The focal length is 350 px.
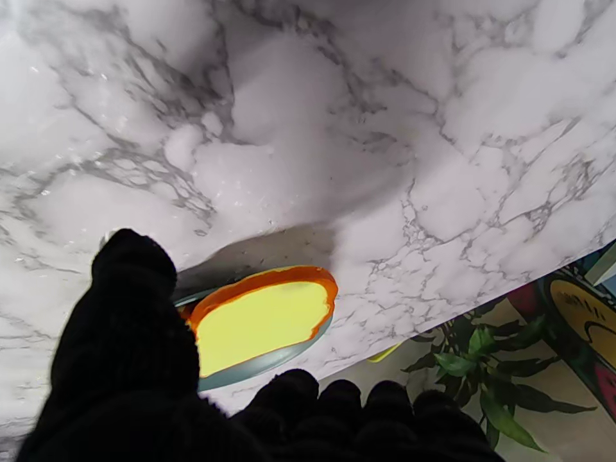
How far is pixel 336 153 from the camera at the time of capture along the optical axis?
189mm

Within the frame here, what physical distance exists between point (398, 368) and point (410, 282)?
1.655 feet

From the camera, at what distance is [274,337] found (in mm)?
253

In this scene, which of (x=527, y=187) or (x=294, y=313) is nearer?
(x=294, y=313)

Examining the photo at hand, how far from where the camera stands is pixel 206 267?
22.6 centimetres

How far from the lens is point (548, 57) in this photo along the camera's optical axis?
0.621 feet

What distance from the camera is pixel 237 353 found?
0.24 meters

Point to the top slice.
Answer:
[260,318]

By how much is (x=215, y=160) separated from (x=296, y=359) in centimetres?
31.7

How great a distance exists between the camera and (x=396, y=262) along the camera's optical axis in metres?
0.31

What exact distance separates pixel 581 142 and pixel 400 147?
6.58 inches

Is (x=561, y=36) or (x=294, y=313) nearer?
(x=561, y=36)

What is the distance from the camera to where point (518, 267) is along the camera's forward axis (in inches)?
17.25

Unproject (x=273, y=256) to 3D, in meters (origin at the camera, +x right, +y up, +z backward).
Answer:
(-0.024, -0.018, -0.241)

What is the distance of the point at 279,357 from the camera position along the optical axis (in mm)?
326

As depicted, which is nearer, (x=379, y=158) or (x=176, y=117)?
(x=176, y=117)

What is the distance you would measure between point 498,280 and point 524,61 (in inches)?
13.24

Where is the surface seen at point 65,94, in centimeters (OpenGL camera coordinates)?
(-8.5, 4.8, -12.4)
